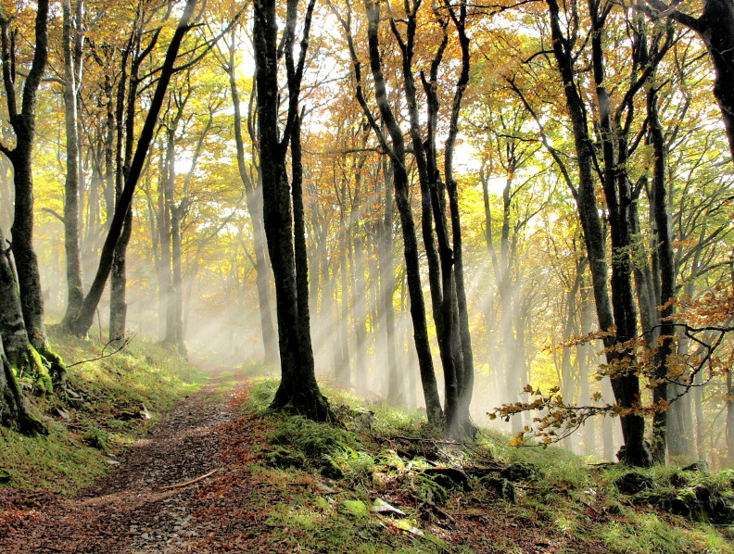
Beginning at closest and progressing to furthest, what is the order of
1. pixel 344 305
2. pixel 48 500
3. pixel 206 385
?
1. pixel 48 500
2. pixel 206 385
3. pixel 344 305

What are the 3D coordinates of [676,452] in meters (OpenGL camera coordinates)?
(7.48, -4.25, -11.96)

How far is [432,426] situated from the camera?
985 cm

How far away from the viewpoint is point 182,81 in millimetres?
18198

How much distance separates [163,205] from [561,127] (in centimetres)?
1662

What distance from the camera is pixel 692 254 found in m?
16.0

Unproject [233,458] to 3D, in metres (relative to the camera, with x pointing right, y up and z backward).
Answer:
(-1.77, -2.41, -6.65)

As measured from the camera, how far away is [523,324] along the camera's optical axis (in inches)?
999

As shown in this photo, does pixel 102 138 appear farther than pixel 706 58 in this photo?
Yes

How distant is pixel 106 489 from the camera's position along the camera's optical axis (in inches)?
232

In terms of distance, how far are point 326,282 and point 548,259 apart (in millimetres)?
11580

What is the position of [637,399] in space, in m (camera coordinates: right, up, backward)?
(2.49, -1.13, -4.56)

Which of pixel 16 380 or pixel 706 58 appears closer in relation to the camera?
pixel 16 380

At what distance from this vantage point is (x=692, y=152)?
47.3 feet

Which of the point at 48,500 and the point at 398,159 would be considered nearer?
the point at 48,500

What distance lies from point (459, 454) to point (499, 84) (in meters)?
8.50

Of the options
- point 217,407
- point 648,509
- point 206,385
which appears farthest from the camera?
point 206,385

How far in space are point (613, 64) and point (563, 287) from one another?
14572mm

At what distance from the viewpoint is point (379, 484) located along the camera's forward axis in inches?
244

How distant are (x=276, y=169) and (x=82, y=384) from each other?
5.27m

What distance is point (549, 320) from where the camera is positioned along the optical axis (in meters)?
32.6

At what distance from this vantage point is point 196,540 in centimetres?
432

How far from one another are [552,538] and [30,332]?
873cm
